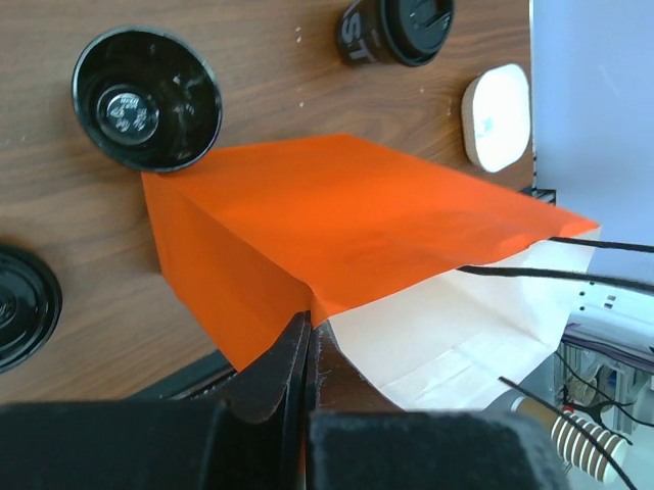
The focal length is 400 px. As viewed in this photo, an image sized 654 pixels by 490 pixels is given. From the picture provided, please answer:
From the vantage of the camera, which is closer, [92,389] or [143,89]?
[143,89]

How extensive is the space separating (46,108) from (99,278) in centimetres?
13.9

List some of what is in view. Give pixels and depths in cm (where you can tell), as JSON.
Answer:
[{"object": "paper", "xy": [327, 235]}, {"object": "lidless black cup", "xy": [148, 99], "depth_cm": 31.9}, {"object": "small white dish", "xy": [498, 116], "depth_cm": 57.7}]

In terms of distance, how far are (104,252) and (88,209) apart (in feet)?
0.126

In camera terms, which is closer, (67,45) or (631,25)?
(67,45)

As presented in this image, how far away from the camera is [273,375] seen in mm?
84

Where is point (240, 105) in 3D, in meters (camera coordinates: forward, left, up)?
(0.385, 0.090, 0.139)

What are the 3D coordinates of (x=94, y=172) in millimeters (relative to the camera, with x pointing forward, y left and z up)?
(323, 196, 62)

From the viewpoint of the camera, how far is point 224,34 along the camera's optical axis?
364 mm

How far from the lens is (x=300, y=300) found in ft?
0.473

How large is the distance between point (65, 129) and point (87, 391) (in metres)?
0.225

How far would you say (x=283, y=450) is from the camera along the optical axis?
0.062m

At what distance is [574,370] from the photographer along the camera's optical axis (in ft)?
2.824

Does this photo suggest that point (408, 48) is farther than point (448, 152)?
No

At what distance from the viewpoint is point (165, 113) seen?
32.0cm

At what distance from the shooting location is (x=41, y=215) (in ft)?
1.007

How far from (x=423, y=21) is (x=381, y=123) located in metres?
0.140

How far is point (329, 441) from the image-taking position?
3.3 cm
